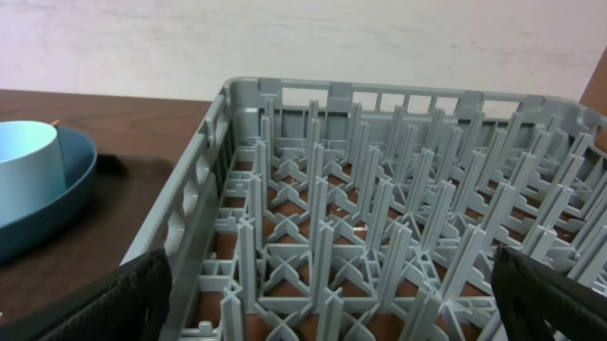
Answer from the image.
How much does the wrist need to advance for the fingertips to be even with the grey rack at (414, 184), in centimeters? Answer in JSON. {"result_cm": 23.5}
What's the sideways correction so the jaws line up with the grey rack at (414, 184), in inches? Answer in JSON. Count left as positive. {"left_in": -3.7}
